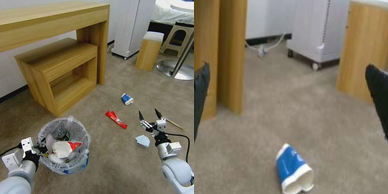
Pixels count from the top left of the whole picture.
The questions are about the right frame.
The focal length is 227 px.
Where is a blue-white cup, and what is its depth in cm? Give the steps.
Location: (293, 170)
Edges: (277, 172), (308, 164)
Span in the image = √((308 - 277)² + (172 - 164)²) = 32 px
True span ≈ 9.5 cm
Depth = focal length · true span / span in the image = 227 · 9.5 / 32 = 67.4 cm
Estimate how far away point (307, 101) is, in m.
1.127
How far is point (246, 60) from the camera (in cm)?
149.7
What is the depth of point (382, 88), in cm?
11.7
